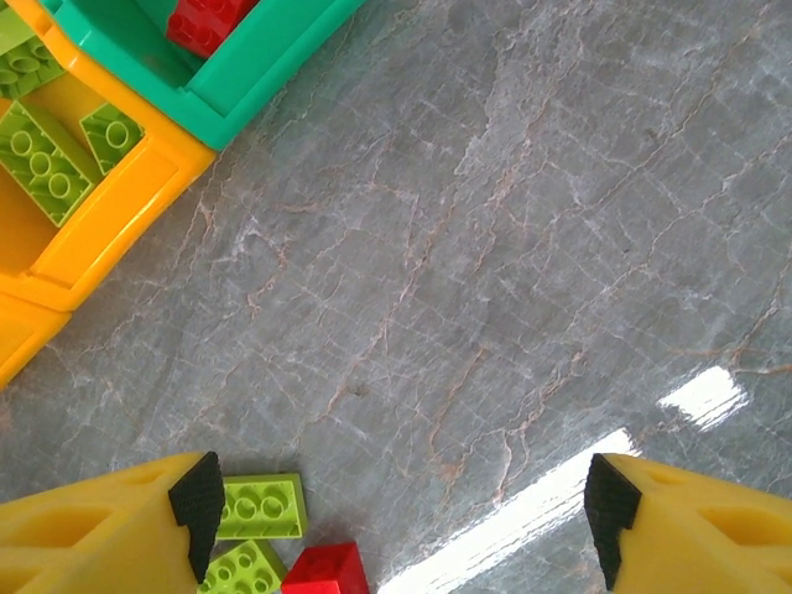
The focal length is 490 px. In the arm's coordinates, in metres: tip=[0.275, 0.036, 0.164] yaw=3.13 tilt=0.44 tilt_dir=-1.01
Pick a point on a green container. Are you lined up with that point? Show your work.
Green container: pixel (213, 95)
Going straight down, the gripper lands at: (476, 338)
Gap right in the picture ≈ -0.112 m
Gap up in the picture ≈ 0.112 m
Picture right, in the arm's axes = (cos(yaw), sin(yaw)) = (cos(3.13), sin(3.13)) = (-1.000, 0.012)
Picture up, in the arm's axes = (-sin(yaw), cos(yaw)) = (-0.012, -1.000)
Move = gap right × picture right + gap up × picture up = -0.112 × (-1.000, 0.012) + 0.112 × (-0.012, -1.000) = (0.111, -0.113) m
Goal = tip + move = (0.275, 0.036) + (0.111, -0.113) = (0.386, -0.077) m
Distance to move = √(0.111² + (-0.113)²) = 0.158 m
Lined up (within 0.02 m)? 0.158 ≥ 0.02, so no
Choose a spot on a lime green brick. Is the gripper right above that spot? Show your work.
Lime green brick: pixel (42, 157)
Going straight down, the gripper lands at: (476, 338)
Gap right in the picture ≈ -0.228 m
Gap up in the picture ≈ 0.092 m
Picture right, in the arm's axes = (cos(yaw), sin(yaw)) = (cos(3.13), sin(3.13)) = (-1.000, 0.012)
Picture up, in the arm's axes = (-sin(yaw), cos(yaw)) = (-0.012, -1.000)
Move = gap right × picture right + gap up × picture up = -0.228 × (-1.000, 0.012) + 0.092 × (-0.012, -1.000) = (0.227, -0.095) m
Goal = tip + move = (0.275, 0.036) + (0.227, -0.095) = (0.502, -0.059) m
Distance to move = √(0.227² + (-0.095)²) = 0.246 m
Lined up (within 0.02 m)? 0.246 ≥ 0.02, so no
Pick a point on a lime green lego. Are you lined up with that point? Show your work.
Lime green lego: pixel (265, 506)
Going straight down, the gripper lands at: (476, 338)
Gap right in the picture ≈ -0.111 m
Gap up in the picture ≈ -0.095 m
Picture right, in the arm's axes = (cos(yaw), sin(yaw)) = (cos(3.13), sin(3.13)) = (-1.000, 0.012)
Picture up, in the arm's axes = (-sin(yaw), cos(yaw)) = (-0.012, -1.000)
Move = gap right × picture right + gap up × picture up = -0.111 × (-1.000, 0.012) + (-0.095) × (-0.012, -1.000) = (0.112, 0.094) m
Goal = tip + move = (0.275, 0.036) + (0.112, 0.094) = (0.387, 0.130) m
Distance to move = √(0.112² + 0.094²) = 0.146 m
Lined up (within 0.02 m)? 0.146 ≥ 0.02, so no
